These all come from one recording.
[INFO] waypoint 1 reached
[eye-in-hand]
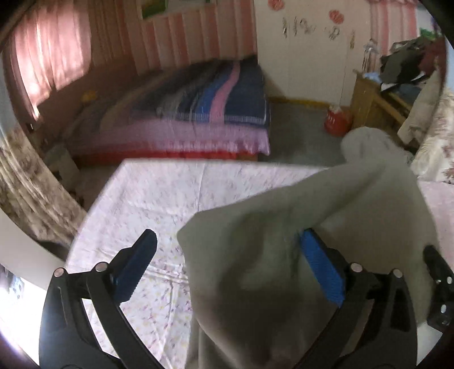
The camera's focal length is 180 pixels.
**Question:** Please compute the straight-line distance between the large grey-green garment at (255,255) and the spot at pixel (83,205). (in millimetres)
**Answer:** ~1648 mm

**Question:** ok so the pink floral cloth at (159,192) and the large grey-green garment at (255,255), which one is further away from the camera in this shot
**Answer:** the pink floral cloth

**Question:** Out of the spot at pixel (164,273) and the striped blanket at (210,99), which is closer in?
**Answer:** the spot at pixel (164,273)

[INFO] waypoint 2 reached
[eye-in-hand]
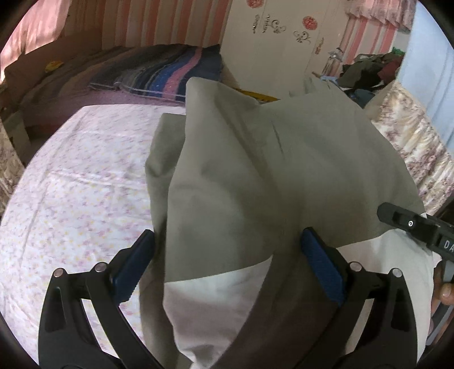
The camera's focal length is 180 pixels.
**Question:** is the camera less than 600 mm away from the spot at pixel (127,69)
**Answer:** no

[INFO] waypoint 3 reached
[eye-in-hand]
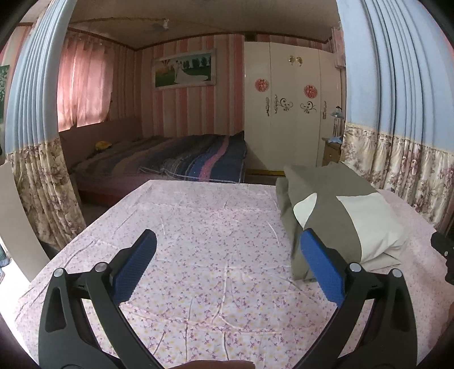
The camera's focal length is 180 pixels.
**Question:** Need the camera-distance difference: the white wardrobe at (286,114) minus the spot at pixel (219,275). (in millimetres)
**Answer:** ~2132 mm

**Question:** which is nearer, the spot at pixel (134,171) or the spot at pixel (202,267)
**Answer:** the spot at pixel (202,267)

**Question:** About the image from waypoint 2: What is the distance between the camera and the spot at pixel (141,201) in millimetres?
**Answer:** ~158 mm

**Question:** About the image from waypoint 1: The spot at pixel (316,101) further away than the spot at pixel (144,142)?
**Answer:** yes

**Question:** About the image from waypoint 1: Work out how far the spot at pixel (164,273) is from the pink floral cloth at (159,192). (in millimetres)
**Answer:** ~127 mm

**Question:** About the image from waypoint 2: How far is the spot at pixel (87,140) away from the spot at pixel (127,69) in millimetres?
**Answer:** ~1178 mm

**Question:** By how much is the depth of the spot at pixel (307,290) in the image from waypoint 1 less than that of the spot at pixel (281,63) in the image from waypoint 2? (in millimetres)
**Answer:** 1794 mm

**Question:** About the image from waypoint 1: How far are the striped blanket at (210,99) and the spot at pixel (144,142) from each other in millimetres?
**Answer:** ~575 mm

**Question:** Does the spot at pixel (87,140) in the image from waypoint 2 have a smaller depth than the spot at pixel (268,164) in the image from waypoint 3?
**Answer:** yes

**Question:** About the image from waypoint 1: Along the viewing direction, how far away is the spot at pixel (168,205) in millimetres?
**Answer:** ~240 mm

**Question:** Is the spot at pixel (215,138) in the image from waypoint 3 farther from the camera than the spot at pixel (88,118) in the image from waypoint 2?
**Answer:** yes

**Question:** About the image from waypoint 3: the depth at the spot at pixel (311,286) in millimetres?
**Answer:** ~213 mm

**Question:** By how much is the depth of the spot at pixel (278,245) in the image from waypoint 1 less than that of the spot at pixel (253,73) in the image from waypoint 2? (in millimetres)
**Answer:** 1917 mm

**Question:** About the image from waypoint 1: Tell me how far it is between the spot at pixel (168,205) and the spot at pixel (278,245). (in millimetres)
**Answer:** ~177 mm

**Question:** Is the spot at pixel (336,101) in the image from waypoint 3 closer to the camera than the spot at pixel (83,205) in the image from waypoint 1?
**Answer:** no

